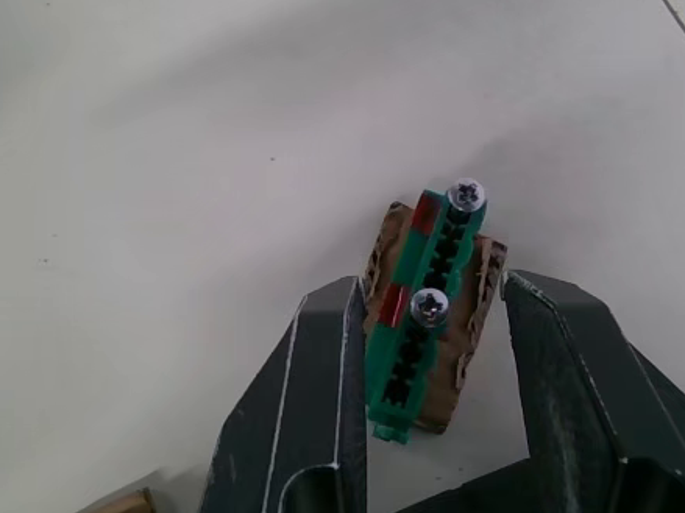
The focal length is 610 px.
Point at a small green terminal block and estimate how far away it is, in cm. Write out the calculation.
Position in the image: (420, 295)
Edges: (374, 435), (457, 181)
Apparent size = √((457 - 374)² + (435 - 181)²) = 267 px
Real size ≈ 5.1 cm
Distance from the camera = focal length · real size / apparent size = 610 · 5.1 / 267 = 11.7 cm
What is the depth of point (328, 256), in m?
0.128
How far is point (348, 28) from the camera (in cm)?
14.2
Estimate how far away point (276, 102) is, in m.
0.136
